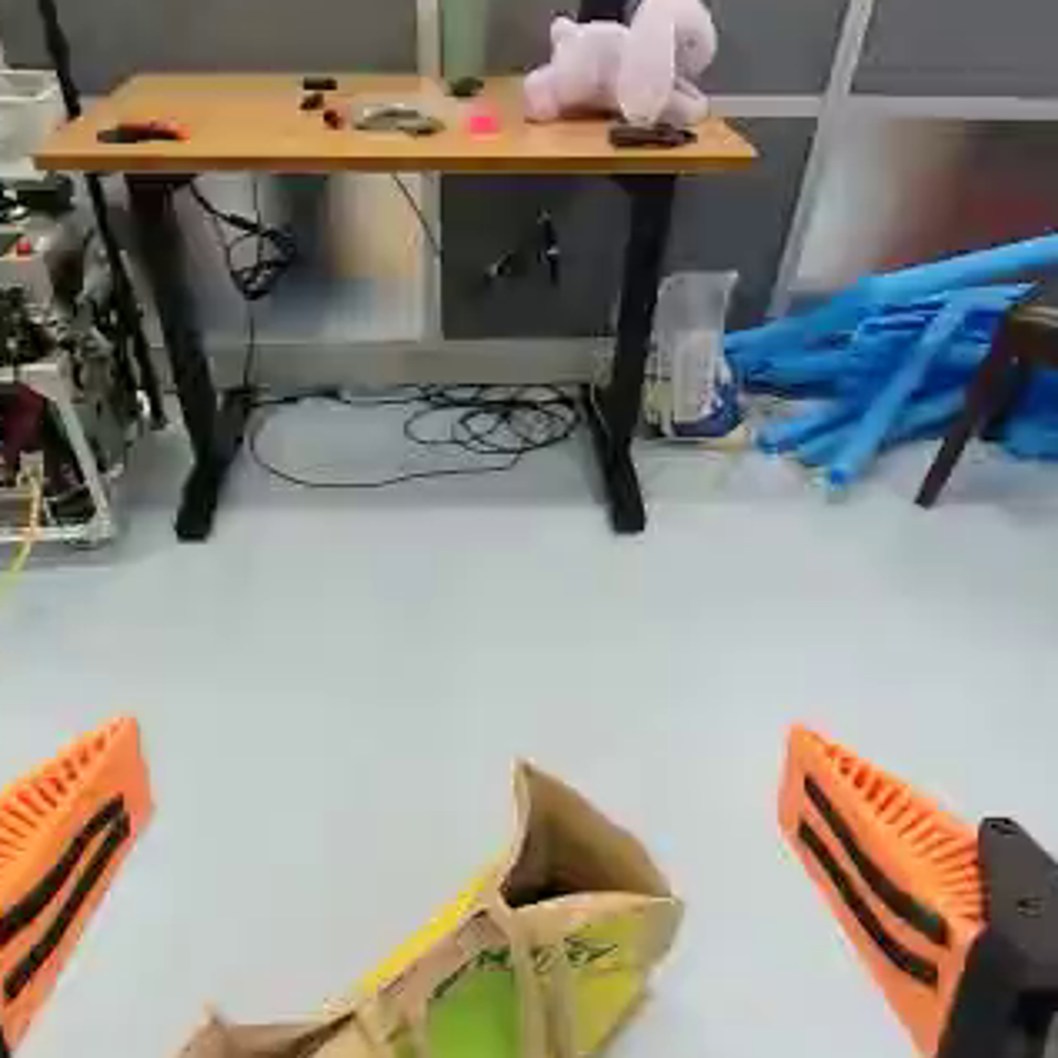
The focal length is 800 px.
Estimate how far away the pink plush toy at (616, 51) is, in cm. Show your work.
Physical size ≈ 25.7 cm
Edge pixels: (553, 49), (713, 56)
Size in the image = √((713 - 553)² + (56 - 49)²) = 160 px
Distance from the camera = focal length · physical size / size in the image = 800 · 25.7 / 160 = 128.5 cm
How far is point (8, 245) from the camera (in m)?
1.30
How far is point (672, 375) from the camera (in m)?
1.82
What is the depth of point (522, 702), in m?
1.30
